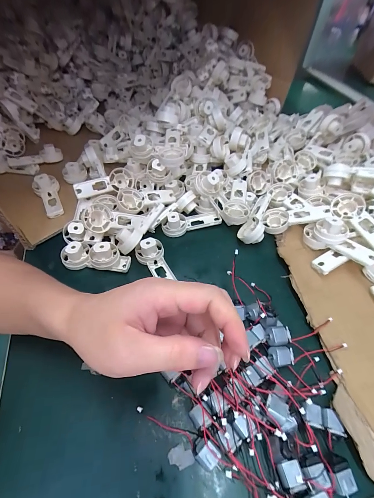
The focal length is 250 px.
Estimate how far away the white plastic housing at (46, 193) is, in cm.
40.3
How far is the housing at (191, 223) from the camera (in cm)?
39.1
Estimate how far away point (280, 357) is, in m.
0.254
